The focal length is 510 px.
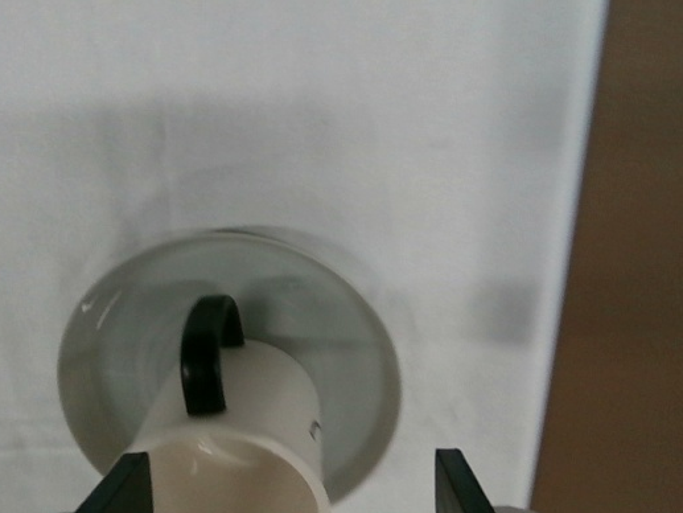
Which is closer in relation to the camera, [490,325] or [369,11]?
[369,11]

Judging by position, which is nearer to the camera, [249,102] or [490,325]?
[249,102]

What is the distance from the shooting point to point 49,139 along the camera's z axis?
0.24 m

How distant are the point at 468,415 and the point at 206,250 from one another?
0.17m

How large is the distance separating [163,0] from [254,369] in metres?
0.17

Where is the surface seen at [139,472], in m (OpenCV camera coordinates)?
(-0.056, 0.060, 0.137)

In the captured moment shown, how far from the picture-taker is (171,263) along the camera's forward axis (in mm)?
252

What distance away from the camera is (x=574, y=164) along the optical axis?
247 millimetres

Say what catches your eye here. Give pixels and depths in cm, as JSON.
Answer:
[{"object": "mug", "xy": [251, 479], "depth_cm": 25.8}, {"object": "gray plate", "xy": [357, 355], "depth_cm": 26.6}]

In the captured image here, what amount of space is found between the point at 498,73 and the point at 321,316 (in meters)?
0.14

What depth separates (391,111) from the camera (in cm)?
23.7

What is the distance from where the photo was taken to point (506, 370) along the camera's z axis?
0.914 ft

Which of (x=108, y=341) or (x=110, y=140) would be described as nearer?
(x=110, y=140)

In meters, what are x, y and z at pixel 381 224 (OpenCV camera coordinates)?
(0.019, -0.016, 0.253)

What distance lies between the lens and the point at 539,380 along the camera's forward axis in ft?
0.92

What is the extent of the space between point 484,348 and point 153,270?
17.7cm

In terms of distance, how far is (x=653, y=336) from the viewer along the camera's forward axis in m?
0.28

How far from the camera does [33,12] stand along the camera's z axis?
0.22 meters
